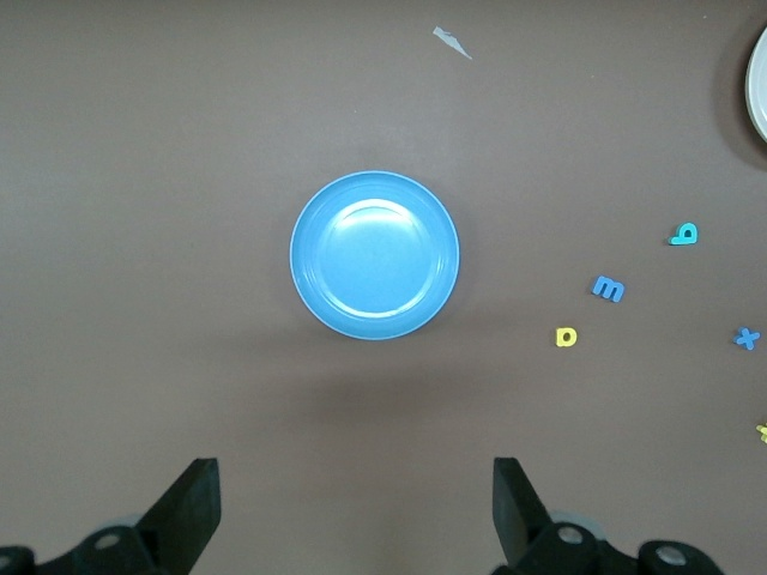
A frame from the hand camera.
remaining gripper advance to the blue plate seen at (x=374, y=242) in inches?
15.8 in
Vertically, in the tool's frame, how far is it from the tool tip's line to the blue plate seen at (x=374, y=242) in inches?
up by 3.4 in
